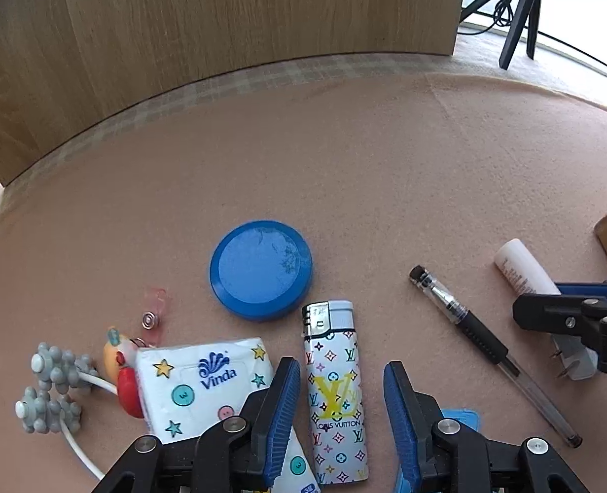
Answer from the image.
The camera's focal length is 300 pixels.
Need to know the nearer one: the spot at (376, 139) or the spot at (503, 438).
The spot at (503, 438), it seems.
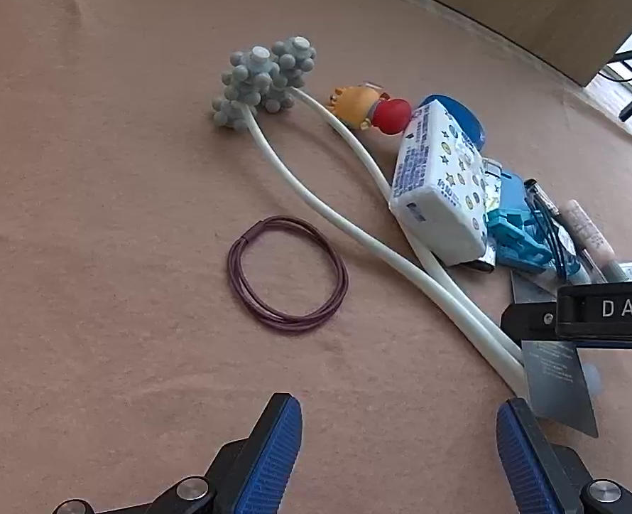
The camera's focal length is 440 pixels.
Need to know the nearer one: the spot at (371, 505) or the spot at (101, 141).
The spot at (371, 505), it seems.
